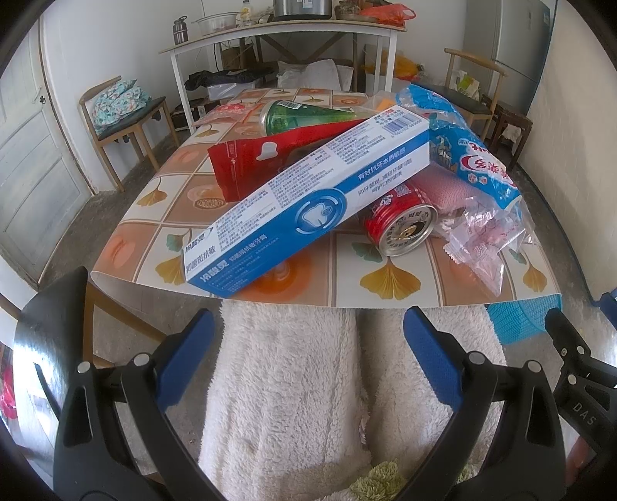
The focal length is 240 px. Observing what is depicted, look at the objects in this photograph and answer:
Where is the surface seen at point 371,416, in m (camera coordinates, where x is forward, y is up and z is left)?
(0.180, -0.165, -0.060)

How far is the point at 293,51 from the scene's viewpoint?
1.570 metres

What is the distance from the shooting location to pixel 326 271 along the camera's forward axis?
0.203 meters

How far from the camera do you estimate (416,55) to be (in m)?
1.526

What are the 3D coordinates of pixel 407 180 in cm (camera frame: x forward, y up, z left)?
(17.5, 5.2, -7.9)

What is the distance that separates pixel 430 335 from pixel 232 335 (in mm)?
167

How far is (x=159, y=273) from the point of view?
0.202 meters

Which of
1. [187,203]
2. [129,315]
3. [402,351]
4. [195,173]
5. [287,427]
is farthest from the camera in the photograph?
[129,315]

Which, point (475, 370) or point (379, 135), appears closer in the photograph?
point (475, 370)

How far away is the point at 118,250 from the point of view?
217mm

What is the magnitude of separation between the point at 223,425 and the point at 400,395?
0.497ft

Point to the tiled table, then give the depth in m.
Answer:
(386, 278), 0.197 m

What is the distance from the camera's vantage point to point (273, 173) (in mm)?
170

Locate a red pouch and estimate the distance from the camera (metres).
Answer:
(266,154), 0.152 metres

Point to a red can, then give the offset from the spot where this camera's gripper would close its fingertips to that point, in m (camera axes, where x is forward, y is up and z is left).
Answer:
(401, 227), offset (0.052, 0.049, -0.075)

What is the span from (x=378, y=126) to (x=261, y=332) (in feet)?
0.602

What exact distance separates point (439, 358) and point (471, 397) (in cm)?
2.5

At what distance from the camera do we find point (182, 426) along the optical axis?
0.479 m

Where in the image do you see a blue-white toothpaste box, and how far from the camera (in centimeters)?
(309,204), 14.7 centimeters

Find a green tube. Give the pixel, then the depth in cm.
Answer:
(305, 116), 29.6 cm

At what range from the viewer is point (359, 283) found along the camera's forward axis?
0.195m
